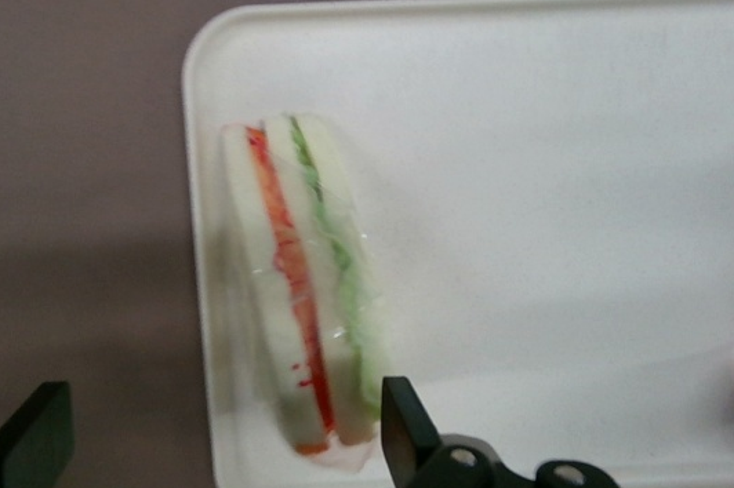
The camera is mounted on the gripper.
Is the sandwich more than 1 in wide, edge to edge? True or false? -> True.
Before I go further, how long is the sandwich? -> 5.3 in.
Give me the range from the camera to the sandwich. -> 7.5 in.
